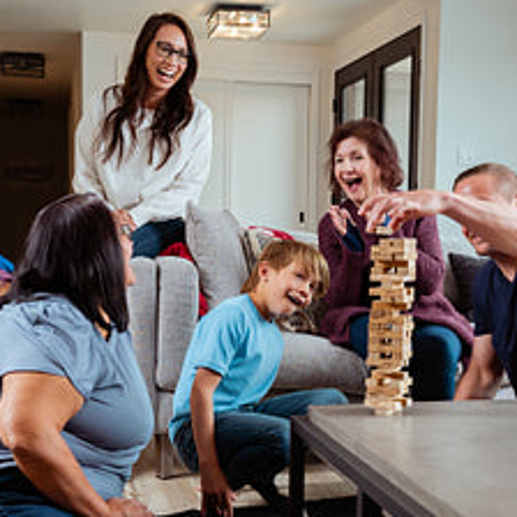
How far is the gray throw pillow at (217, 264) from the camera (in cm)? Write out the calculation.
Edges: (196, 204), (227, 299)
Real span ≈ 34.4 cm
Span in the image = sqrt((227 - 196)^2 + (299 - 204)^2) = 100 px
Focal length ≈ 870 px
Distance from the camera = focal length * real span / span in the image = 870 * 34.4 / 100 = 299.3 cm
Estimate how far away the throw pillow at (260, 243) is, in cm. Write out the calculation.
Edges: (244, 238), (294, 238)
Real span ≈ 18.3 cm
Span in the image = 294 - 244 = 50 px
Distance from the camera = focal length * real span / span in the image = 870 * 18.3 / 50 = 318.4 cm
